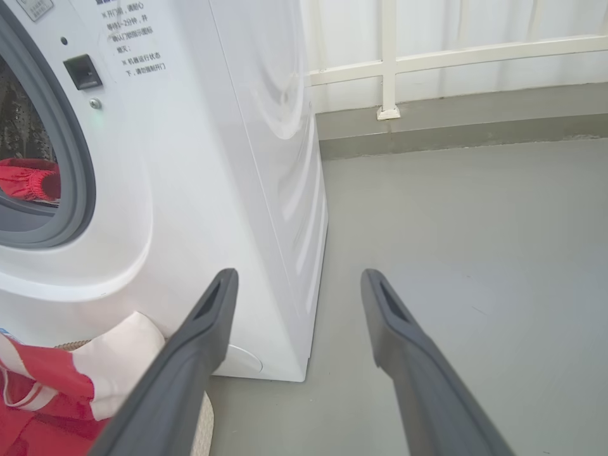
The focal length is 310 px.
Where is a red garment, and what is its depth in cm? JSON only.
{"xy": [26, 176], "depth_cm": 37.6}
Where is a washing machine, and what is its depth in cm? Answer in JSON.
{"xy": [144, 90], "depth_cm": 19.3}
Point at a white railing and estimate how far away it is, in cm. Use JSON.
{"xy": [420, 61], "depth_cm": 81.2}
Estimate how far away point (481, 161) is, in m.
0.780
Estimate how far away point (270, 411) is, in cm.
42.0
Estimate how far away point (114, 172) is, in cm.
26.3
